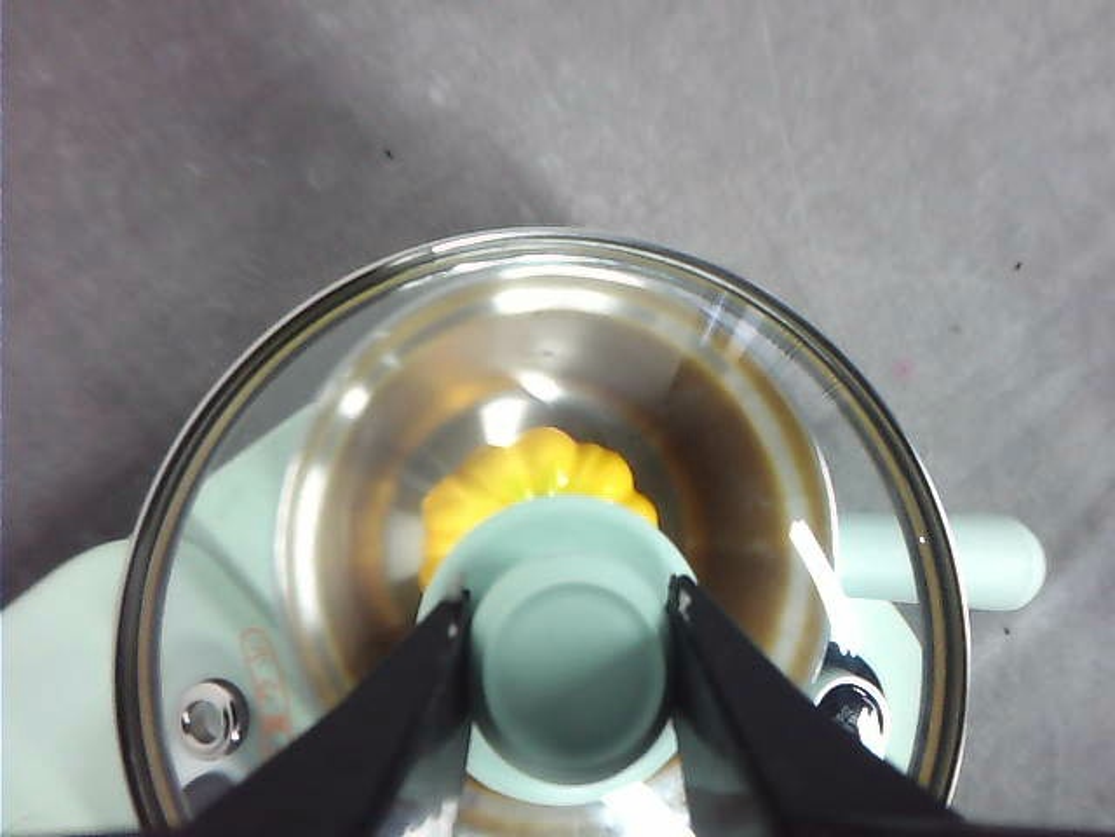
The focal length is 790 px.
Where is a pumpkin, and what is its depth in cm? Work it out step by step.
Pixel: (523, 478)
Edges: (422, 522), (630, 469)
Apparent span = sqrt((630 - 422)**2 + (522 - 469)**2) = 215 px
Real span ~ 5.0 cm
Distance = focal length * real span / apparent span = 790 * 5.0 / 215 = 18.4 cm
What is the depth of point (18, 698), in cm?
23.8
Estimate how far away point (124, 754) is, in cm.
14.4
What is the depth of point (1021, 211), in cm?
42.2
